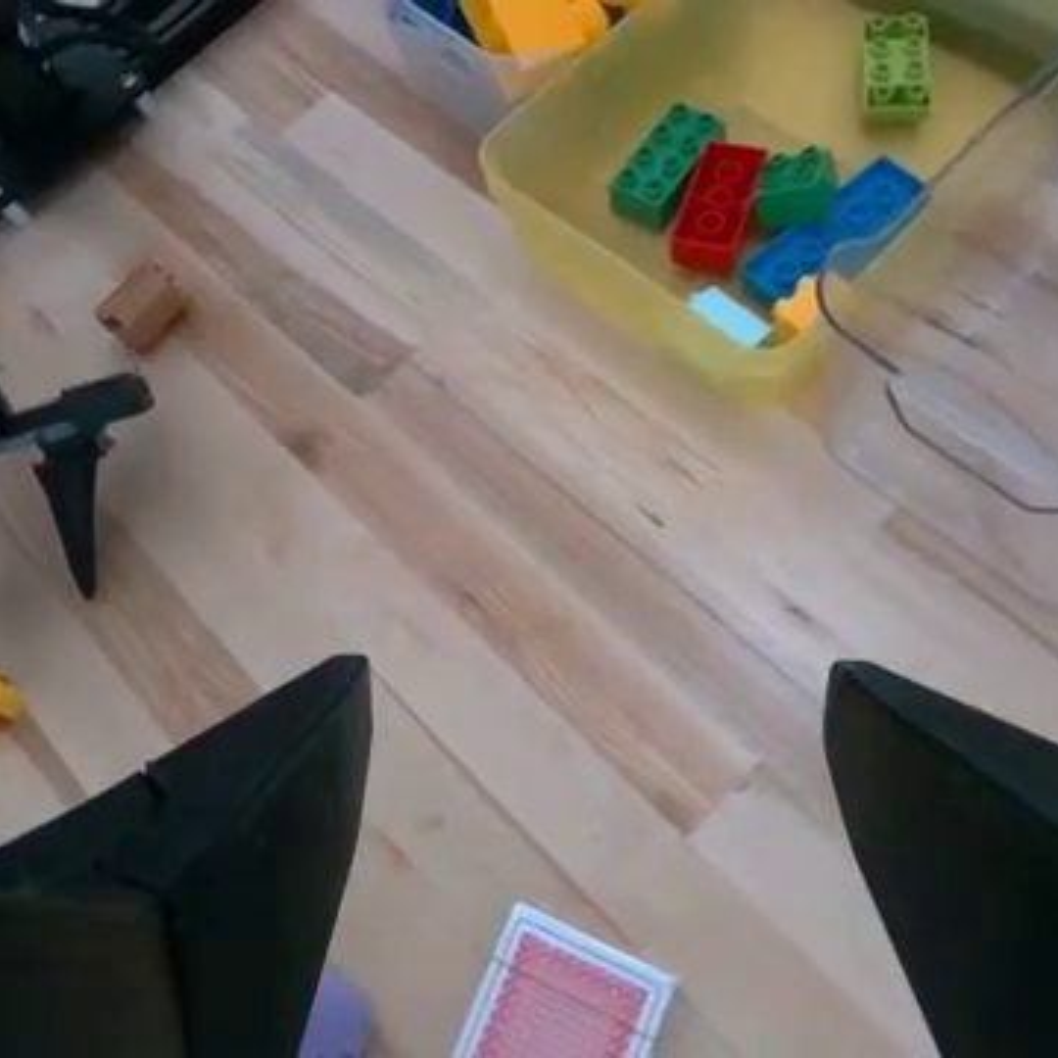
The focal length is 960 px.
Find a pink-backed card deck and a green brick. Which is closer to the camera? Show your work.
Pink-backed card deck: pixel (574, 997), depth: about 36.5 cm
Green brick: pixel (650, 180), depth: about 48.4 cm
Compare the depths: 36.5 < 48.4
Closer: pink-backed card deck
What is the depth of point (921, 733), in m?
0.09
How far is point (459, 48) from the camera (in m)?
0.48
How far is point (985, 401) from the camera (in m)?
0.43
